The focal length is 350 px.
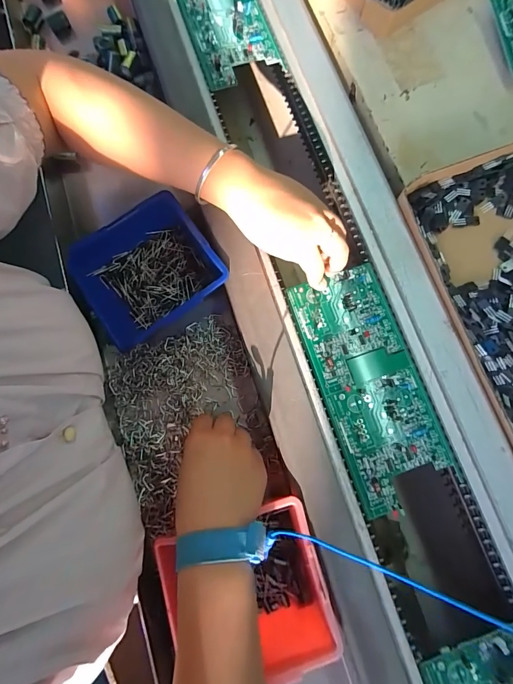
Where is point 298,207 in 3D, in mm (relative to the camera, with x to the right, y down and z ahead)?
(34, -112, 277)

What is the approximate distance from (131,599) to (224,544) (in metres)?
0.095

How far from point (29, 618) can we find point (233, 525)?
0.124 metres

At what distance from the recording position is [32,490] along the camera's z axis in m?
0.229

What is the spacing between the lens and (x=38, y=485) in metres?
0.232

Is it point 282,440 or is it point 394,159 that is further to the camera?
point 394,159

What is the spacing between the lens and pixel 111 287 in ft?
1.253

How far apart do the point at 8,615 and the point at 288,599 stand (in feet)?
0.802

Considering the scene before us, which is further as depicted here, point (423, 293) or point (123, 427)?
point (123, 427)

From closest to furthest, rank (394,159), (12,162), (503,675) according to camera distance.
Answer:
1. (12,162)
2. (503,675)
3. (394,159)

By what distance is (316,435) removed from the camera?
33.1cm

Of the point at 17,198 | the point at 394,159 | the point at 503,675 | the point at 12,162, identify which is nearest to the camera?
the point at 12,162

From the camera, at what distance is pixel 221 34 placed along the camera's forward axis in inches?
15.02

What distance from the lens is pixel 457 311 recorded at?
34.2 cm

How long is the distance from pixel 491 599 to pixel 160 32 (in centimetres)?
71.2

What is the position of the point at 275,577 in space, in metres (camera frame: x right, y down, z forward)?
(0.017, 0.214, 0.366)

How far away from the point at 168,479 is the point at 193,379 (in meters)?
0.099

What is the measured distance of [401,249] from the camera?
1.140ft

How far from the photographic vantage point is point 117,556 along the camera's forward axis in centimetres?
27.0

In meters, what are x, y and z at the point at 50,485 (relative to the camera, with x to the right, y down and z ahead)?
(-0.131, 0.088, 0.240)

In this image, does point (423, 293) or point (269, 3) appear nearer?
point (423, 293)

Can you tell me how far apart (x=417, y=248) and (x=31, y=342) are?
0.348m

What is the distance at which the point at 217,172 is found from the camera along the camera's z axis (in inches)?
10.96
